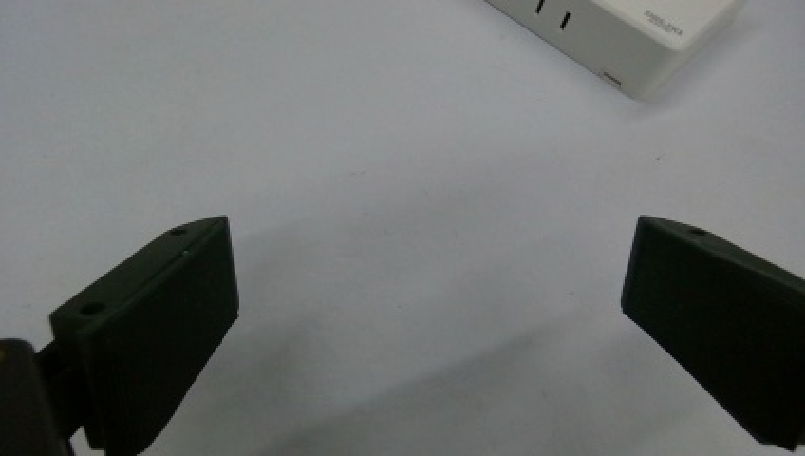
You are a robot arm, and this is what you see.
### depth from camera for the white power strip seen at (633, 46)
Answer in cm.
15.2 centimeters

